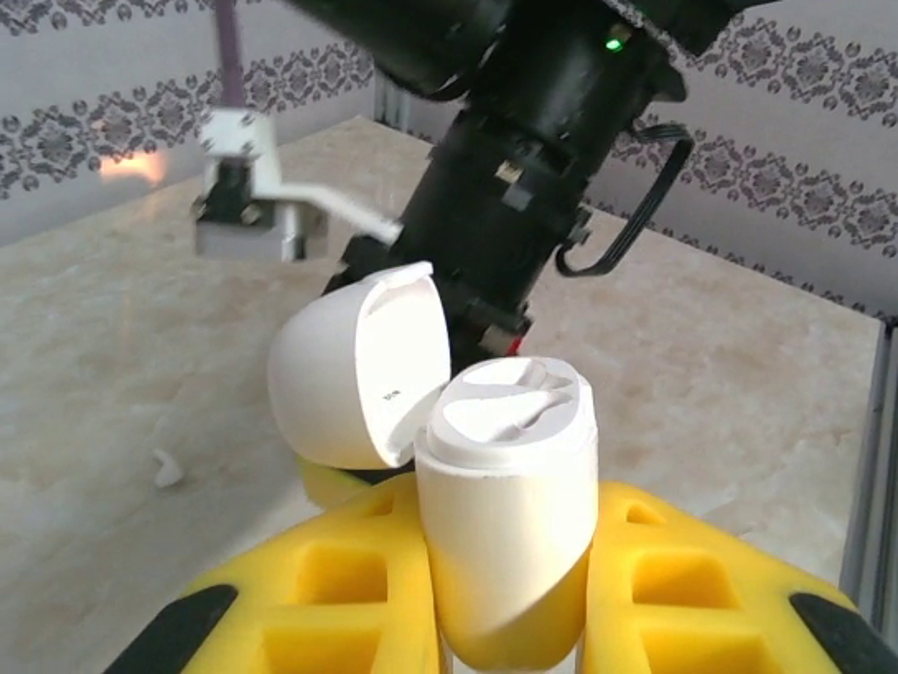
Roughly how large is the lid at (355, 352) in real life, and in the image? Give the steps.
Physical span ≈ 2.1 cm
Edges: (340, 289), (384, 466)
Span in the image = sqrt((384 - 340)^2 + (466 - 289)^2) = 182 px
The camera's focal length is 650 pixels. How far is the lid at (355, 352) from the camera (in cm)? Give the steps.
Depth = focal length * physical span / span in the image = 650 * 2.1 / 182 = 7.5 cm
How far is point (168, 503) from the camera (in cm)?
38.9
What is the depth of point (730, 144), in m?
0.744
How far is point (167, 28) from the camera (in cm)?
63.7
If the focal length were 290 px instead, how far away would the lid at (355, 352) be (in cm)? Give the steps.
Depth = focal length * physical span / span in the image = 290 * 2.1 / 182 = 3.3 cm
